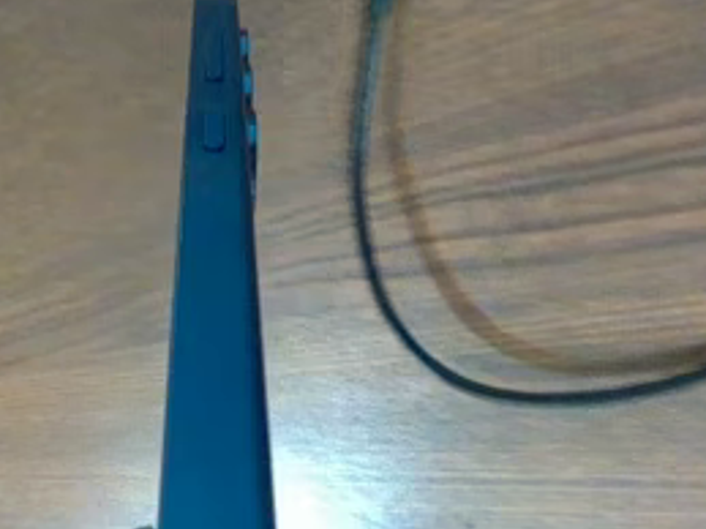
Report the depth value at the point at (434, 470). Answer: 0.307 m.
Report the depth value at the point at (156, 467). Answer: 0.385 m.
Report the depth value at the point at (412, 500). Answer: 0.315 m.
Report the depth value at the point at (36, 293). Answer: 0.403 m.
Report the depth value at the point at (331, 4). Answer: 0.285 m.
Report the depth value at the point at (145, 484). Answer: 0.394 m.
